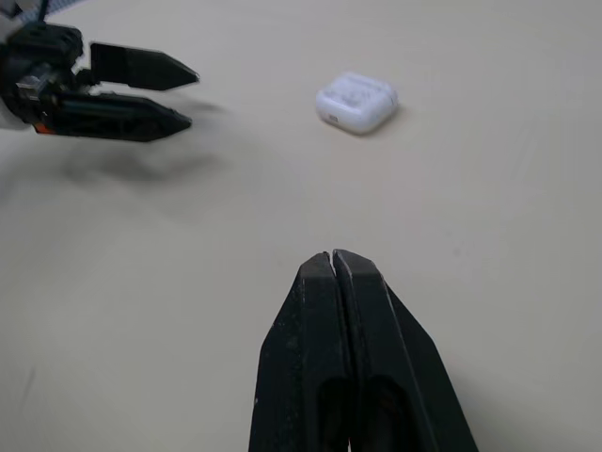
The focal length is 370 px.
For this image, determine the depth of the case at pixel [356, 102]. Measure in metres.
0.253 m
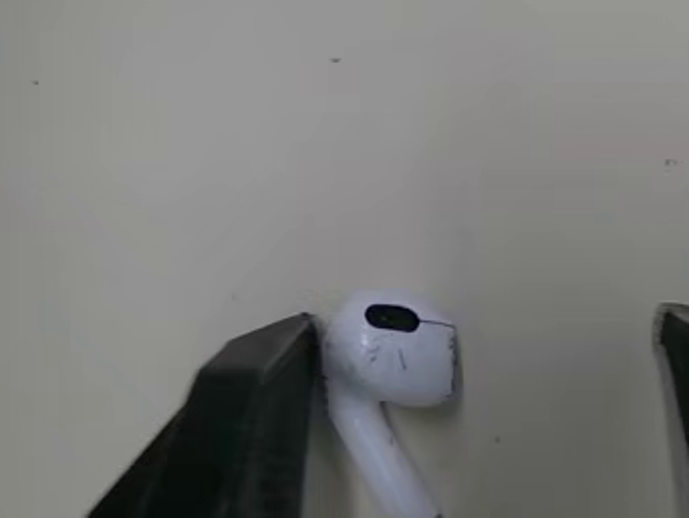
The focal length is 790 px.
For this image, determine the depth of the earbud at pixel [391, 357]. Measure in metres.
0.095 m
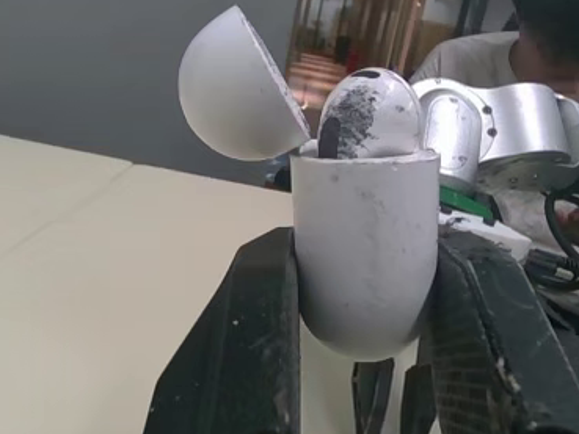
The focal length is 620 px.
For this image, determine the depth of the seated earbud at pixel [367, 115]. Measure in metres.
0.080 m
